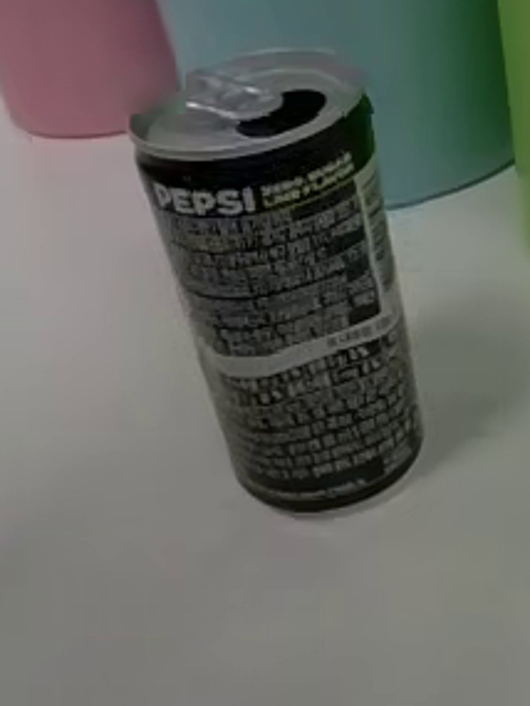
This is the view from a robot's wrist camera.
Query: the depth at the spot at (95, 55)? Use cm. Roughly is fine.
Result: ~46 cm
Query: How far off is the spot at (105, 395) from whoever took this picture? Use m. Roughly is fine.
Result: ~0.31 m
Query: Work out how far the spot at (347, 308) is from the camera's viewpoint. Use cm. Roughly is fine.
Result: ~21 cm
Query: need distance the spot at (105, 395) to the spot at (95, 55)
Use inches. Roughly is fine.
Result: ~8 in
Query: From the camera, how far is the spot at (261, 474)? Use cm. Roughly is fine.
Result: ~24 cm
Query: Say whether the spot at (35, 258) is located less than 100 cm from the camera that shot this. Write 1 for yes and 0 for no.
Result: 1
